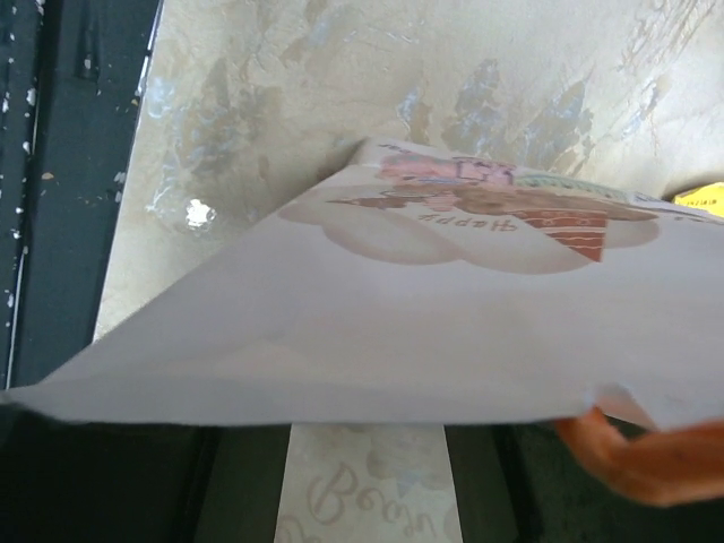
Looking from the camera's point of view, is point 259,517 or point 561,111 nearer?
point 259,517

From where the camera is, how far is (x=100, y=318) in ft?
0.898

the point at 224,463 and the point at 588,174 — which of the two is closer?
the point at 224,463

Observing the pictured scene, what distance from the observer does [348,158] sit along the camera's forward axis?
279mm

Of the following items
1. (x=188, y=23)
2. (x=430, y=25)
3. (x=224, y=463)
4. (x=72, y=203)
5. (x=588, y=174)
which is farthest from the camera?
(x=588, y=174)

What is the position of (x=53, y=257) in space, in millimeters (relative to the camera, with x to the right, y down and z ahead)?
(-175, -12, 243)

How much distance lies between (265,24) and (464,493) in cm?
22.6

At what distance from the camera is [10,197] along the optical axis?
0.216 m

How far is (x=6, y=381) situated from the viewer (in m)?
0.271

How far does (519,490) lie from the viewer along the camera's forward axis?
65 mm

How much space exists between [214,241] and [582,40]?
0.278 meters

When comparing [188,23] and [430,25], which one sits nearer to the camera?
[188,23]

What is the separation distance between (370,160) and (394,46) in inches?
2.53

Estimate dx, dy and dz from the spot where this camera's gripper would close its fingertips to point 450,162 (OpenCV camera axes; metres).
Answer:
(0.053, -0.093, 0.139)

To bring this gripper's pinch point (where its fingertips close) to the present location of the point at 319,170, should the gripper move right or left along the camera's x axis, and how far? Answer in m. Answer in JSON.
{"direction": "left", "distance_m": 0.030}

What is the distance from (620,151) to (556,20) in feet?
0.466

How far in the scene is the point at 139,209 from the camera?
247 mm

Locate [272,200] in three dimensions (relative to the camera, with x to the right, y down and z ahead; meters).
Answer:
(-0.061, -0.048, 0.275)

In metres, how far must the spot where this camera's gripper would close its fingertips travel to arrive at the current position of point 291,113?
0.156

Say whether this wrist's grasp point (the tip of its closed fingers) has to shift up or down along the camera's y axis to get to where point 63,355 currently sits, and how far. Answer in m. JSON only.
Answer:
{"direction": "down", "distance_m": 0.031}

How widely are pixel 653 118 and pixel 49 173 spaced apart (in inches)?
16.97

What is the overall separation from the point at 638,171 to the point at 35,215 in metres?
0.453

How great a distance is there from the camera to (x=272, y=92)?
240 millimetres

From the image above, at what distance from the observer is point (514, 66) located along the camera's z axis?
11.36 inches

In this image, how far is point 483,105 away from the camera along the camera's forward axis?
0.296 m

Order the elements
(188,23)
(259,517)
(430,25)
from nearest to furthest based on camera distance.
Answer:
(259,517) → (188,23) → (430,25)

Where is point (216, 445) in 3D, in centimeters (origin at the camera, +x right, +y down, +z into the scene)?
(-2.4, 2.6, 6.9)
